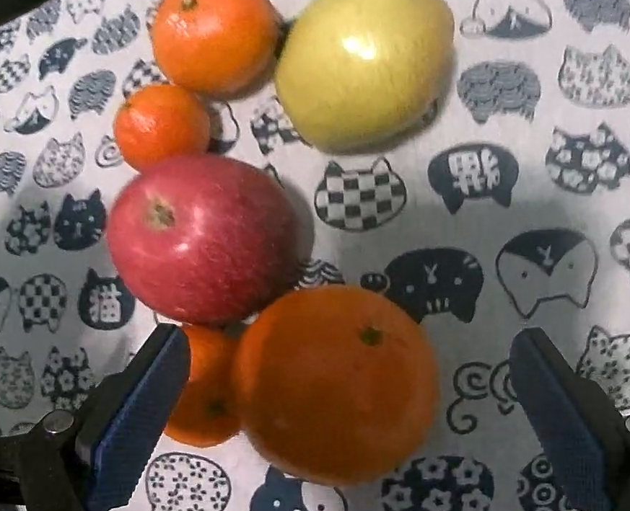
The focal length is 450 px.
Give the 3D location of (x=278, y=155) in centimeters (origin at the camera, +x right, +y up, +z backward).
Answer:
(-1.8, 4.8, -20.9)

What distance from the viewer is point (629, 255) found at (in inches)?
5.83

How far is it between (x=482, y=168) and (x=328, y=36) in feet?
0.282

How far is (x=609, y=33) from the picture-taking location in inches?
6.65

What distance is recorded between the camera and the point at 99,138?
0.788ft

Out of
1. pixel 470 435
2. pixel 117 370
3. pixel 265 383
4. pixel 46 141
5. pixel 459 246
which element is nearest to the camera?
pixel 265 383

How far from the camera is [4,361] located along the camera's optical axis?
21.4 centimetres

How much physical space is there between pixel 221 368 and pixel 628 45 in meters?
0.238

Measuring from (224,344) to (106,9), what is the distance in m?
0.254

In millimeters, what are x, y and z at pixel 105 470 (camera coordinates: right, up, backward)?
(-39, -41, -70)

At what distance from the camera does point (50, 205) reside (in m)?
0.236

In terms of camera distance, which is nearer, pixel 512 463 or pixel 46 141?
pixel 512 463

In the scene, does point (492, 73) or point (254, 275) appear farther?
point (492, 73)

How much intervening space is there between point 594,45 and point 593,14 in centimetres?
2.2

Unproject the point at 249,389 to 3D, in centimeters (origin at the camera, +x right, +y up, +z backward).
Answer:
(-2.0, -4.1, -13.1)

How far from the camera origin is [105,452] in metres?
0.071

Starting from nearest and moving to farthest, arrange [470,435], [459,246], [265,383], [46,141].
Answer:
[265,383] < [470,435] < [459,246] < [46,141]

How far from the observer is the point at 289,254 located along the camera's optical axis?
16.8 centimetres

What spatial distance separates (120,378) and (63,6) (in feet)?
1.030

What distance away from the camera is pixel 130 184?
0.160 metres

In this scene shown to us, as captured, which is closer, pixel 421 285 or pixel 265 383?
pixel 265 383

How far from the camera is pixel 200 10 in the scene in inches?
6.93

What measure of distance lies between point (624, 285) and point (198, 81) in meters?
0.208
